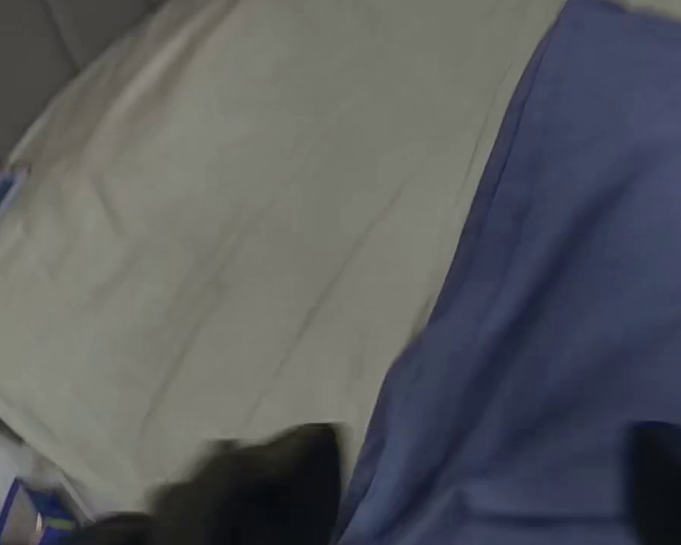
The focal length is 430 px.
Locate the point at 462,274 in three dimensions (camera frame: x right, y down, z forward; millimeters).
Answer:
(59, 1, 205)

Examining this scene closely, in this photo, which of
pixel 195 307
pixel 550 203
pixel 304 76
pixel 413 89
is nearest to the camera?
pixel 550 203

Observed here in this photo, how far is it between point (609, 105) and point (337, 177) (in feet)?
0.651

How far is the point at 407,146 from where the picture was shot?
10.41 inches

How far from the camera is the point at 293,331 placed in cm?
21.2

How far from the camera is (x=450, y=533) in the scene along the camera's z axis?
0.470ft

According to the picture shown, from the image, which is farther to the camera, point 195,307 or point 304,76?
point 304,76

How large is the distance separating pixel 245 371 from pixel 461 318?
105mm

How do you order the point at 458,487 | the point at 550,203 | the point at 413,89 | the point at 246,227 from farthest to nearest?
the point at 413,89 > the point at 246,227 > the point at 550,203 > the point at 458,487

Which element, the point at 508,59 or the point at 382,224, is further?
the point at 508,59

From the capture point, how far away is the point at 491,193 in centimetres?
22.8

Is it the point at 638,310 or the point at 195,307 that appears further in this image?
the point at 195,307

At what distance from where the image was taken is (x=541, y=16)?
0.329 meters

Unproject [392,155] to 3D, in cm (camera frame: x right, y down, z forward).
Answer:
(3.0, -7.3, 26.3)

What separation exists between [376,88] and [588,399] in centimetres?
25.8

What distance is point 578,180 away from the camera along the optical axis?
0.716ft

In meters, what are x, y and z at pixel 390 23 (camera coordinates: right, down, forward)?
(0.034, -0.233, 0.364)

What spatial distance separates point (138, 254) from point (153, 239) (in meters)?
0.014

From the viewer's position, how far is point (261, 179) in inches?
10.97

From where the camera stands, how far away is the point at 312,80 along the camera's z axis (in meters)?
0.332

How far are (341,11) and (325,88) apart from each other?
0.148 m

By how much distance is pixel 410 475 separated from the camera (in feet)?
0.522

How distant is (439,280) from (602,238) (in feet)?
0.296
